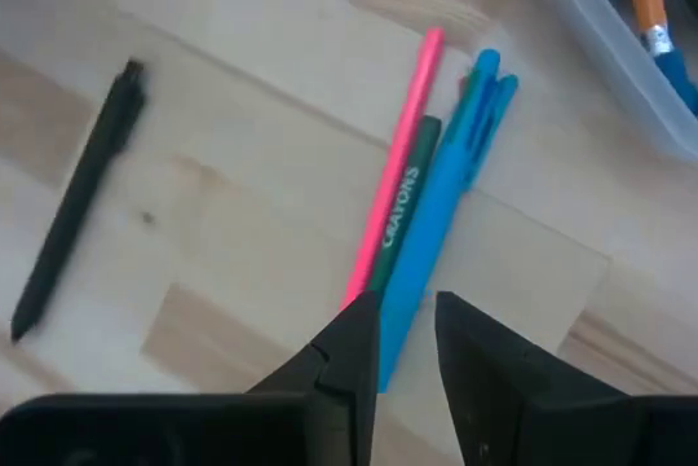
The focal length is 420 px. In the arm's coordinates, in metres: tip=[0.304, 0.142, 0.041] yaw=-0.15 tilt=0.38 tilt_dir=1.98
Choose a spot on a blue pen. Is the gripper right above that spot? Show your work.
Blue pen: at (454, 181)
Spot straight below the gripper: (422, 280)
Error right in the picture ~ 0.011 m
Error up in the picture ~ 0.036 m
Picture right, in the arm's axes = (cos(yaw), sin(yaw)) = (cos(-0.15), sin(-0.15)) = (0.989, -0.149)
Picture up, in the arm's axes = (-sin(yaw), cos(yaw)) = (0.149, 0.989)
Move = error right * picture right + error up * picture up = 0.011 * (0.989, -0.149) + 0.036 * (0.149, 0.989) = (0.016, 0.034) m
Goal = tip + move = (0.304, 0.142) + (0.016, 0.034) = (0.320, 0.176) m
Length of the move = sqrt(0.016**2 + 0.034**2) = 0.038 m
Lined up (within 0.02 m)? 0.038 >= 0.02, so no
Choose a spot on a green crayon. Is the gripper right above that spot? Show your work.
Green crayon: at (407, 206)
Spot straight below the gripper: (422, 280)
Error right in the picture ~ -0.006 m
Error up in the picture ~ 0.027 m
Picture right, in the arm's axes = (cos(yaw), sin(yaw)) = (cos(-0.15), sin(-0.15)) = (0.989, -0.149)
Picture up, in the arm's axes = (-sin(yaw), cos(yaw)) = (0.149, 0.989)
Move = error right * picture right + error up * picture up = -0.006 * (0.989, -0.149) + 0.027 * (0.149, 0.989) = (-0.002, 0.028) m
Goal = tip + move = (0.304, 0.142) + (-0.002, 0.028) = (0.302, 0.170) m
Length of the move = sqrt((-0.002)**2 + 0.028**2) = 0.028 m
Lined up (within 0.02 m)? 0.028 >= 0.02, so no
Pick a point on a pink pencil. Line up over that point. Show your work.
Pink pencil: at (414, 110)
Spot straight below the gripper: (422, 280)
Error right in the picture ~ -0.005 m
Error up in the picture ~ 0.064 m
Picture right, in the arm's axes = (cos(yaw), sin(yaw)) = (cos(-0.15), sin(-0.15)) = (0.989, -0.149)
Picture up, in the arm's axes = (-sin(yaw), cos(yaw)) = (0.149, 0.989)
Move = error right * picture right + error up * picture up = -0.005 * (0.989, -0.149) + 0.064 * (0.149, 0.989) = (0.005, 0.064) m
Goal = tip + move = (0.304, 0.142) + (0.005, 0.064) = (0.309, 0.206) m
Length of the move = sqrt(0.005**2 + 0.064**2) = 0.064 m
Lined up before the move (within 0.02 m)? 0.064 >= 0.02, so no
